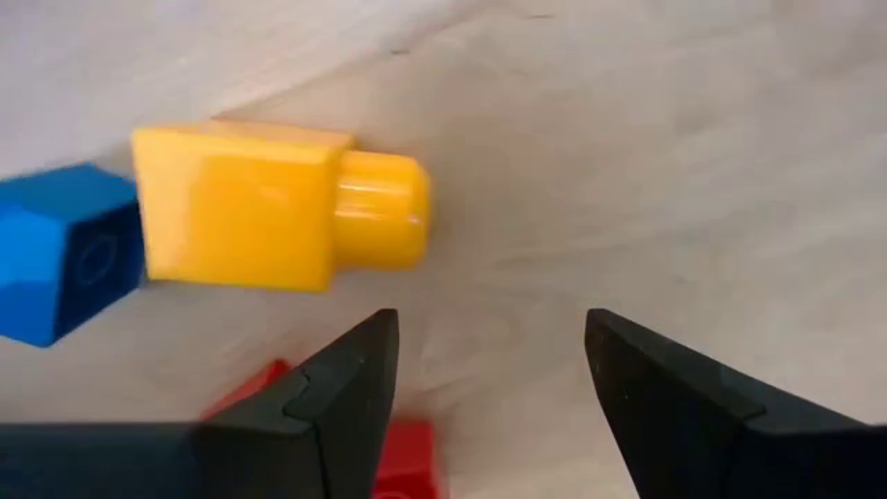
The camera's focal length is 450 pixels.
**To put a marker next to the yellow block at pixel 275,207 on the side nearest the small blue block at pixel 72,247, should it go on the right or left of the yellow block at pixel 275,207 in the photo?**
left

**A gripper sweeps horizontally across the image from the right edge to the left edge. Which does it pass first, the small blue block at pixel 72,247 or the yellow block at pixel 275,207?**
the yellow block

